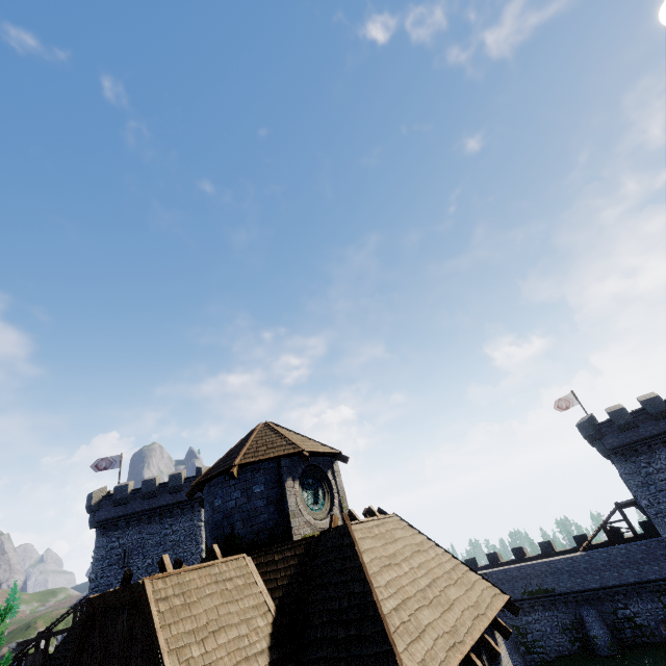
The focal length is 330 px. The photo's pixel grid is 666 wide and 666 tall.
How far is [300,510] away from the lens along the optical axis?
11719 mm

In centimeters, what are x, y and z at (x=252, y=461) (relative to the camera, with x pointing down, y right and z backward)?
(460, -289, -1191)

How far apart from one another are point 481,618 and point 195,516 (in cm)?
3162

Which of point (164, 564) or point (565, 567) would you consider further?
point (565, 567)

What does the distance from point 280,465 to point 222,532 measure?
2.86 m

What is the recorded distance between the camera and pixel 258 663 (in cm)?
765

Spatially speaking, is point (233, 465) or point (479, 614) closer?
point (479, 614)

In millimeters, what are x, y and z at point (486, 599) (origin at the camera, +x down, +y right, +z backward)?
(8247, 4743, -10289)

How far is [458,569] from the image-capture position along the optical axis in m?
11.0

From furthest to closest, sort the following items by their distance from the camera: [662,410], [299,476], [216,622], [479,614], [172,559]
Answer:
[172,559] > [662,410] > [299,476] > [479,614] > [216,622]

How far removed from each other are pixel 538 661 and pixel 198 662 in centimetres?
4052

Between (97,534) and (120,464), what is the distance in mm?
6643

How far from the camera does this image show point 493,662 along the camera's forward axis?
30.5 ft

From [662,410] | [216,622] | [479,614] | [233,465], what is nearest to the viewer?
[216,622]

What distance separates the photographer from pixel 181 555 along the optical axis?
103ft

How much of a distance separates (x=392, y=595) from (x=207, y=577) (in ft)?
16.0

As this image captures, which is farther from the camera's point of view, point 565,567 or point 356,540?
point 565,567

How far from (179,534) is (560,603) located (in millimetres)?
36891

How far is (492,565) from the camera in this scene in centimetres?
3831

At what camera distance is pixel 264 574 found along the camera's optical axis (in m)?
9.79

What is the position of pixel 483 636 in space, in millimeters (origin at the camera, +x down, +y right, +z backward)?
(8120, 4025, -8914)

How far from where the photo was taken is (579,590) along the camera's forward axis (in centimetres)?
3056

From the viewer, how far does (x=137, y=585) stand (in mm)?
8000
